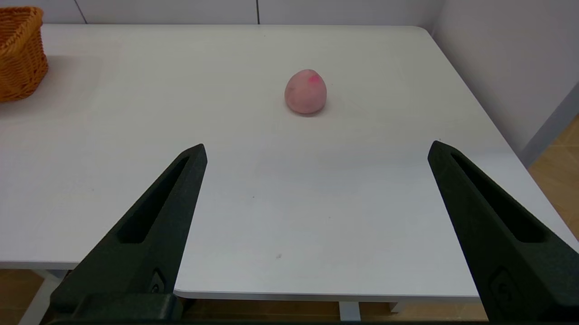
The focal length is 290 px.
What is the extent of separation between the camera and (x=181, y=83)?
479 millimetres

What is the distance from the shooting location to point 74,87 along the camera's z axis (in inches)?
18.89

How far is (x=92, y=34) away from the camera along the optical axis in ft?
2.10

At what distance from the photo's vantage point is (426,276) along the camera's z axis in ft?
0.81

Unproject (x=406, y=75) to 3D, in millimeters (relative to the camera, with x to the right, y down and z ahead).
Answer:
(190, -142, 475)

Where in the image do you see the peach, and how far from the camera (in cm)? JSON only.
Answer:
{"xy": [306, 92], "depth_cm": 39.0}

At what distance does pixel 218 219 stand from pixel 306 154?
12.9 cm

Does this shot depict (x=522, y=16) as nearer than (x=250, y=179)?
No

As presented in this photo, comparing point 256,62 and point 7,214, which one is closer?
point 7,214

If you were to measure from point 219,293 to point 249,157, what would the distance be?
0.523 ft

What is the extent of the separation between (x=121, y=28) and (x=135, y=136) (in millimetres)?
415

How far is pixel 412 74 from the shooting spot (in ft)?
1.56

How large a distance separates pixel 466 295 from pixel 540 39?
1.092 feet

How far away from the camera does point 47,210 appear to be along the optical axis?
0.31 metres

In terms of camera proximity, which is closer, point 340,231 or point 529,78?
point 340,231

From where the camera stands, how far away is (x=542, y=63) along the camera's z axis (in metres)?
0.35

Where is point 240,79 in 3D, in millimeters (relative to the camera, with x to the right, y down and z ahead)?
(-82, -137, 482)

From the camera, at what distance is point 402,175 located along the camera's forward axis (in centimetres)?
32.5
